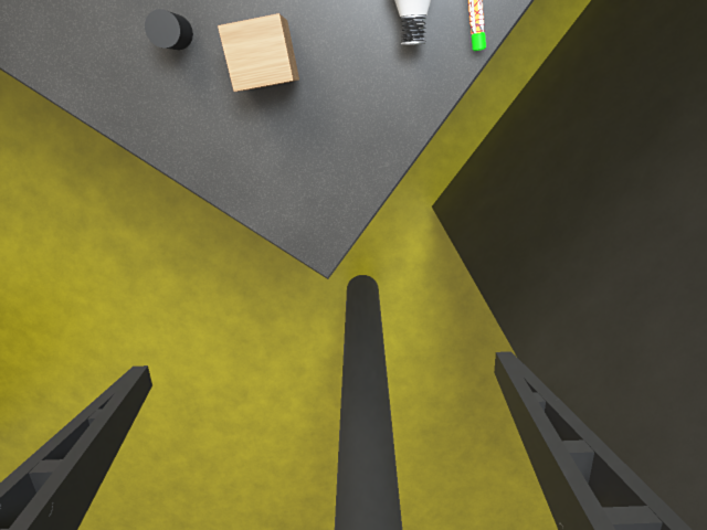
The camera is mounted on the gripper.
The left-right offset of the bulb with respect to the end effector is 48 millimeters to the right.
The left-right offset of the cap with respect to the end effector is 107 millimeters to the left.
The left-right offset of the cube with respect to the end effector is 49 millimeters to the left.
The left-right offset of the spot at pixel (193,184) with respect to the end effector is 111 millimeters to the left.
